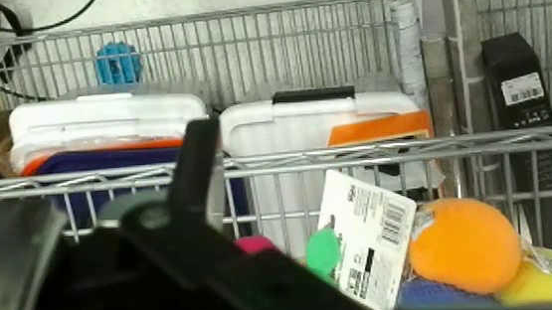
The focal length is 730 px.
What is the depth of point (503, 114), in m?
1.06
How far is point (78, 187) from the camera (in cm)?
61.2
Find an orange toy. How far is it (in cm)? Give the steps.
Location: (464, 248)
Edges: (415, 234), (521, 256)
Span in the image = sqrt((521 - 415)^2 + (256 - 234)^2) = 108 px
True span: about 7.7 cm
Depth = focal length * true span / span in the image = 730 * 7.7 / 108 = 52.0 cm
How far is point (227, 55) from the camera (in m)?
1.27
